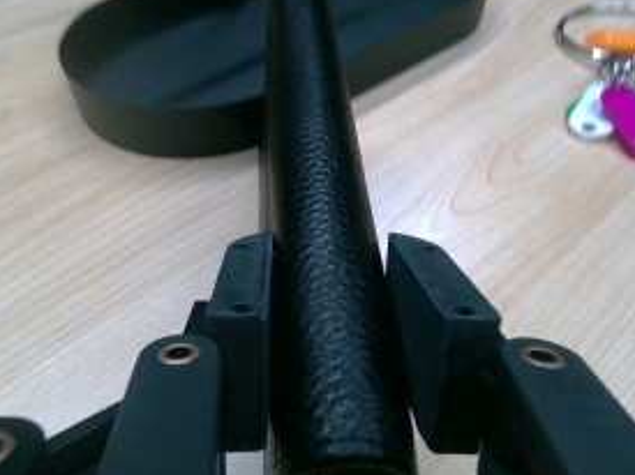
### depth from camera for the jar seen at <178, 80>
I can't find the jar in this picture.

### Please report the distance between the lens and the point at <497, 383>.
Roughly 7.1 centimeters from the viewpoint.

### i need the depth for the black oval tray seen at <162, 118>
It's about 23.1 centimeters away.

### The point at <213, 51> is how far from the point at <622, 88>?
About 23.4 centimeters apart.

